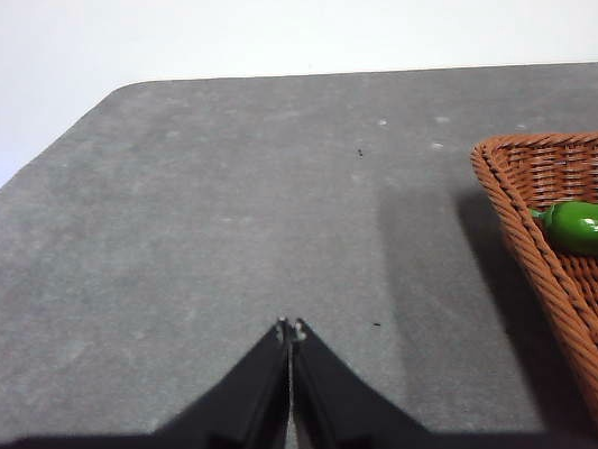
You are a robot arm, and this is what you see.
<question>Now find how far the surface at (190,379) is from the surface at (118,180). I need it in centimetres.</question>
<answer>~26.6 centimetres</answer>
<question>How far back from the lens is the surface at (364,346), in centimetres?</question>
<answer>~28.4 centimetres</answer>
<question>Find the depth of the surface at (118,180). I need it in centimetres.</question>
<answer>~47.5 centimetres</answer>
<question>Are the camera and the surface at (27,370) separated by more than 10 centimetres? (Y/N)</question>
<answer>Y</answer>
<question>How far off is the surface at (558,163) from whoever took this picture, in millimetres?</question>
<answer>~363 millimetres</answer>
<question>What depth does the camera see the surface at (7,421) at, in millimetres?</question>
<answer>~251 millimetres</answer>
